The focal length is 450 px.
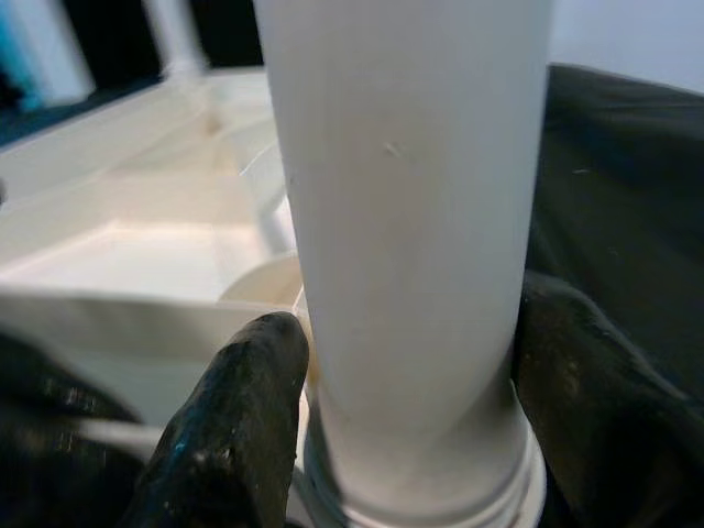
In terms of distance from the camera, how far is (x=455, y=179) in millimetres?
62

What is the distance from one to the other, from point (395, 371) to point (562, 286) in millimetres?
37

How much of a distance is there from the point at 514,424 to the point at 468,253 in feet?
0.142

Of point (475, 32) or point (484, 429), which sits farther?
point (484, 429)

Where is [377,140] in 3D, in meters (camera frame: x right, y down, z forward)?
(0.003, -0.016, 0.060)

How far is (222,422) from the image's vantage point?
6.2 cm

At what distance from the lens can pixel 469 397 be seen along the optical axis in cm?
8.0

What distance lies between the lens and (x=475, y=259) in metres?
0.068

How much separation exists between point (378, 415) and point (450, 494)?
0.023 meters

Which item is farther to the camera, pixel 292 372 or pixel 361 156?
pixel 292 372

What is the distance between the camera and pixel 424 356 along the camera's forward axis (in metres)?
0.074

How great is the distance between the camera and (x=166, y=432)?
0.063 metres

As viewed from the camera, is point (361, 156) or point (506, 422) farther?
point (506, 422)

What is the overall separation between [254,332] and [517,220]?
5.1cm

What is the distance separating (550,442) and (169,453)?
6.0 cm

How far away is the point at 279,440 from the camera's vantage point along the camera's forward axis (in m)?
0.075

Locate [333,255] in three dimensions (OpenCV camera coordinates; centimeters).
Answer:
(-0.3, 0.0, 7.1)

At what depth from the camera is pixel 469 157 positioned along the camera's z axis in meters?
0.062

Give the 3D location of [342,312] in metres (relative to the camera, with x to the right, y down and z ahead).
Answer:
(-0.002, 0.009, 0.076)

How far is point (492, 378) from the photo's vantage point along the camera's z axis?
0.080 meters
